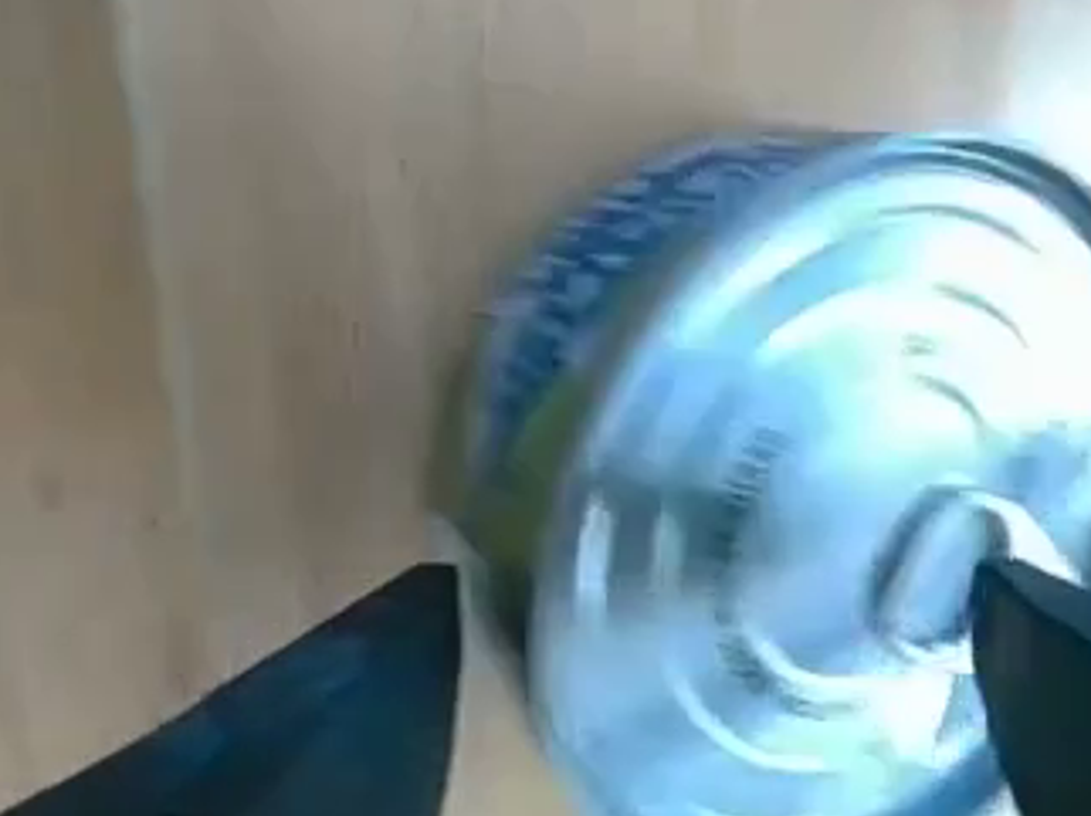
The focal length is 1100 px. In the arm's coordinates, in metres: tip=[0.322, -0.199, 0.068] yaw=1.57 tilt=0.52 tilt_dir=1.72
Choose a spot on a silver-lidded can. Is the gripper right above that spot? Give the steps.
Silver-lidded can: at (821, 401)
Where the gripper would land: (707, 584)
Gap right in the image: about 0.014 m
Gap up in the image: about 0.017 m
Image right, in the arm's axes = (cos(yaw), sin(yaw)) = (cos(1.57), sin(1.57)) = (0.001, 1.000)
Image up, in the arm's axes = (-sin(yaw), cos(yaw)) = (-1.000, 0.001)
Move = gap right * image right + gap up * image up = 0.014 * (0.001, 1.000) + 0.017 * (-1.000, 0.001) = (-0.017, 0.014) m
Target = tip + move = (0.322, -0.199) + (-0.017, 0.014) = (0.305, -0.185) m
Length of the move = sqrt((-0.017)^2 + 0.014^2) = 0.022 m
Lined up (within 0.02 m)? 0.022 >= 0.02, so no
